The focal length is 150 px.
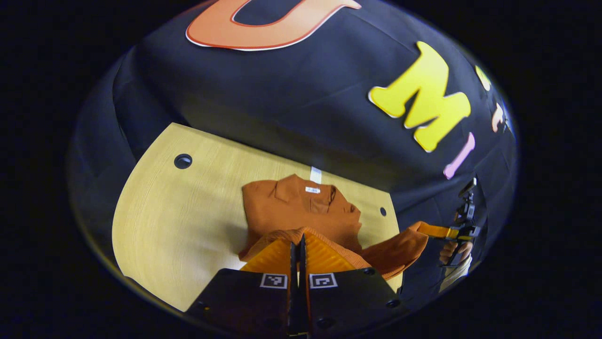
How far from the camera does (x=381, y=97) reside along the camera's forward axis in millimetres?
238

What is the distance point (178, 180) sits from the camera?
295 millimetres

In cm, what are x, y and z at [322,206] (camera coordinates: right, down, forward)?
(7.2, 11.9, 45.0)

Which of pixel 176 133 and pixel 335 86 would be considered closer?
pixel 335 86

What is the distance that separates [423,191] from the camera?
642 mm

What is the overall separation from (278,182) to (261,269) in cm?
35.2

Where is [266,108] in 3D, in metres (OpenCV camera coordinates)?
(-0.074, -0.162, 0.306)

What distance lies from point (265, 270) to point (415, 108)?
1.323 feet

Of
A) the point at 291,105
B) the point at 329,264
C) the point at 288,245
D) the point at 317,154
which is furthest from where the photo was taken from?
the point at 317,154

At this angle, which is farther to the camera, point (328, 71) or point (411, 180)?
point (411, 180)

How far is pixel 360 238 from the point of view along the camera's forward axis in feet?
1.494

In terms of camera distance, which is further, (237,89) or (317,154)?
(317,154)

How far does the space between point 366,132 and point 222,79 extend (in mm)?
360

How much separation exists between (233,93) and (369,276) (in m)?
0.384

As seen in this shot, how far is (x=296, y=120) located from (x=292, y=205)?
0.247m

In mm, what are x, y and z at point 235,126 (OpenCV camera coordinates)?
(-176, -143, 369)

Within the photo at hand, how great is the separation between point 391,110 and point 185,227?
1.797 ft

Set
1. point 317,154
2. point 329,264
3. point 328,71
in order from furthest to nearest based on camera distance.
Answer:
point 317,154 → point 328,71 → point 329,264

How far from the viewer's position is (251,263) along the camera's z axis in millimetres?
80

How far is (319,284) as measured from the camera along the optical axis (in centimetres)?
5.6

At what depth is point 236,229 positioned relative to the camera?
30.8cm

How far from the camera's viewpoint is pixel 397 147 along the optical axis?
364 mm

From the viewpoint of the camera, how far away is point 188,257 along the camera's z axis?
206 millimetres
